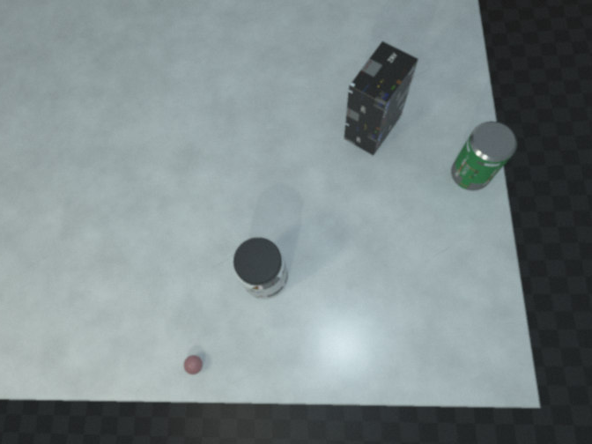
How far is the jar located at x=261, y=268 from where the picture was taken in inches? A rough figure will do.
28
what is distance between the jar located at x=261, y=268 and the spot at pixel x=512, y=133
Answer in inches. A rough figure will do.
16
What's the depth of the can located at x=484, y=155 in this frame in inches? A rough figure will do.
29
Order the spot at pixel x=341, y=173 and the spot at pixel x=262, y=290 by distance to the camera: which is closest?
spot at pixel x=262, y=290
